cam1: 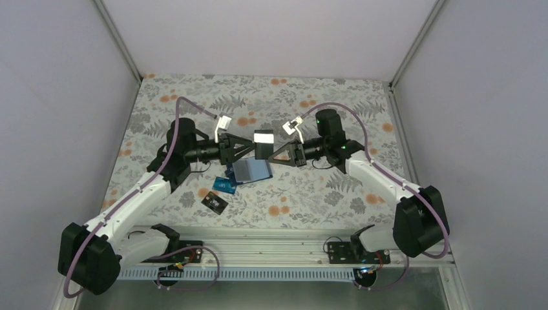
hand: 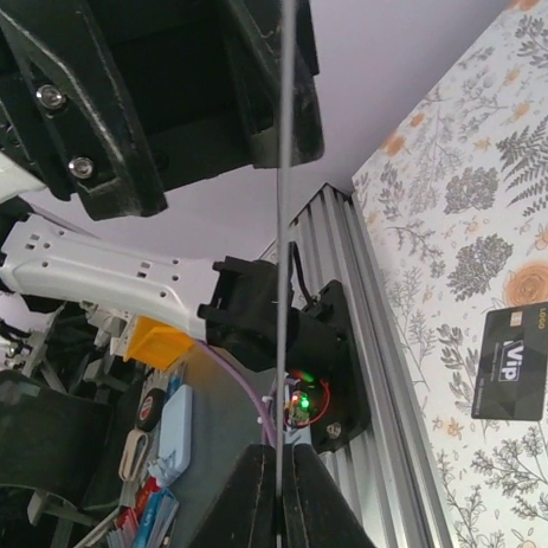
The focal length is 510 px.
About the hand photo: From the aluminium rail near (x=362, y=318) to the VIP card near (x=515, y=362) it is 7.5 inches.
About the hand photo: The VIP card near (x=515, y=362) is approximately 1.9 inches in width.
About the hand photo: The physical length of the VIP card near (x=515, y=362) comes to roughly 3.3 inches.
